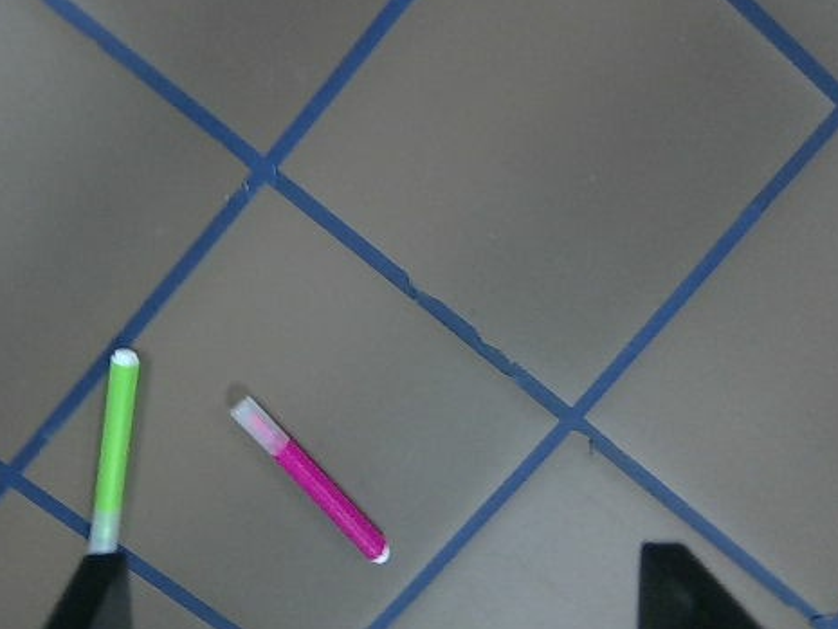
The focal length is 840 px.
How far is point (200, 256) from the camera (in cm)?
47.8
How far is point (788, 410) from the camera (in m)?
0.51
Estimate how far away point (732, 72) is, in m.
0.47
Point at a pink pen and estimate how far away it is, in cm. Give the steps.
Pixel: (309, 478)
Endpoints: (238, 401), (388, 560)
Size in the image = √((388 - 238)² + (560 - 401)²) = 219 px
True size ≈ 13.8 cm
Distance = focal length · true size / size in the image = 840 · 13.8 / 219 = 52.9 cm
